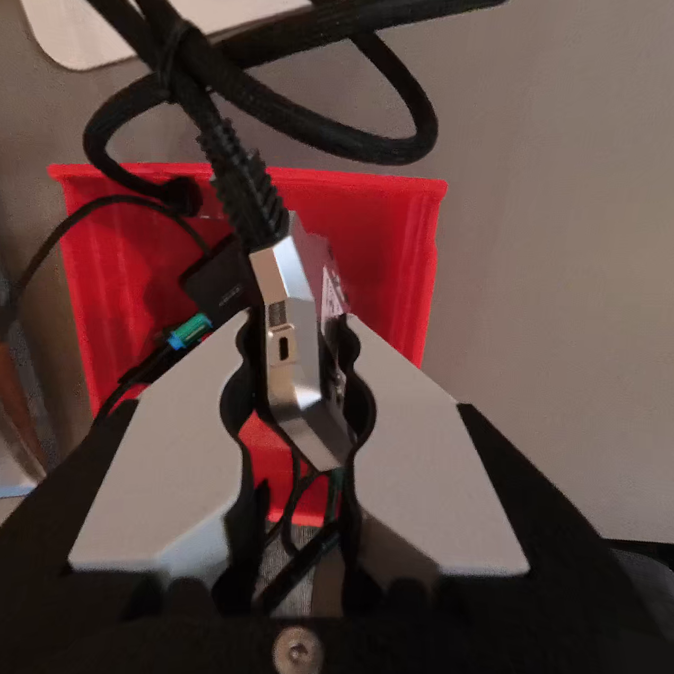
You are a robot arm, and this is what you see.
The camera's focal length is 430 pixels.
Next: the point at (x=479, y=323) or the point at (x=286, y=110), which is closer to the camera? point at (x=286, y=110)
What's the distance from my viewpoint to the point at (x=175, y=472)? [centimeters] 7.3
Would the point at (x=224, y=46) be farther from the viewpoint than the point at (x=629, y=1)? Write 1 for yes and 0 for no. 0
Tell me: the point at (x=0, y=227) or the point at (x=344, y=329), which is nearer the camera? point at (x=344, y=329)
